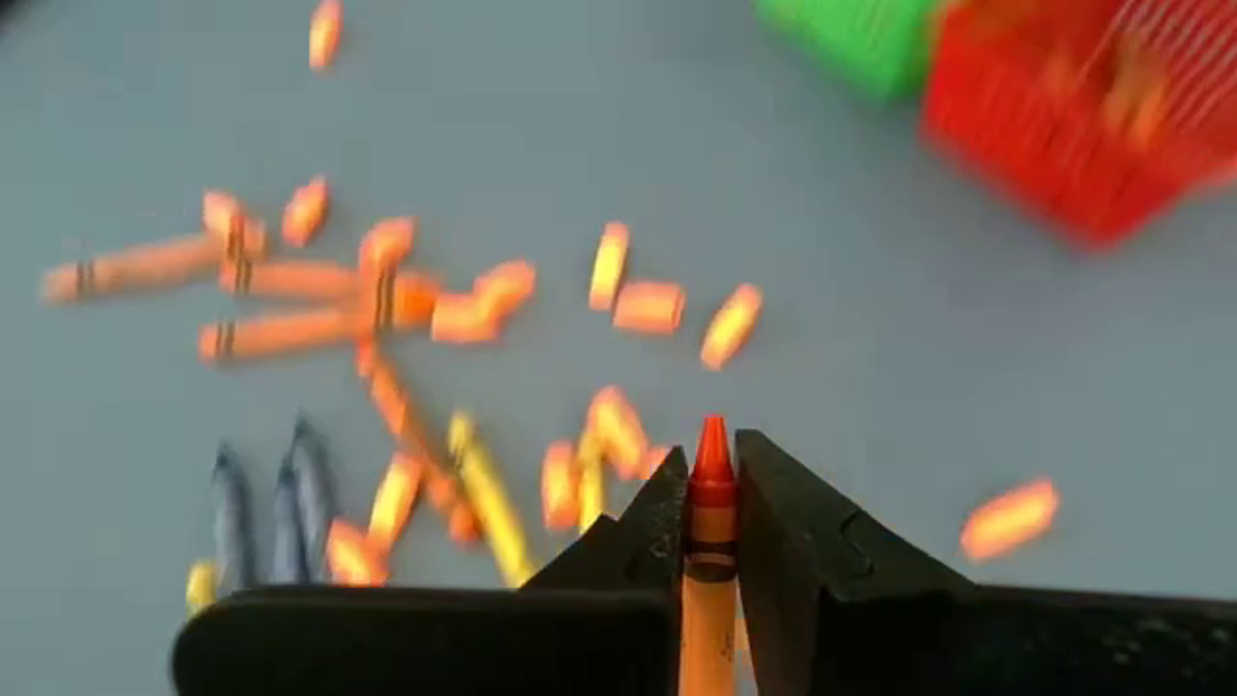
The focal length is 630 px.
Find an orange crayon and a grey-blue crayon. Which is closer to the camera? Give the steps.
Orange crayon: at (650, 302), depth: about 23.4 cm
Grey-blue crayon: at (234, 530), depth: about 20.1 cm
Depths: 20.1 < 23.4
Answer: grey-blue crayon
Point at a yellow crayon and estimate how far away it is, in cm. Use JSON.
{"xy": [474, 470], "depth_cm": 20.7}
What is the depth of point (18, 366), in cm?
24.1
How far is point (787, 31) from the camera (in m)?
0.317
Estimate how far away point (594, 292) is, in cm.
24.4
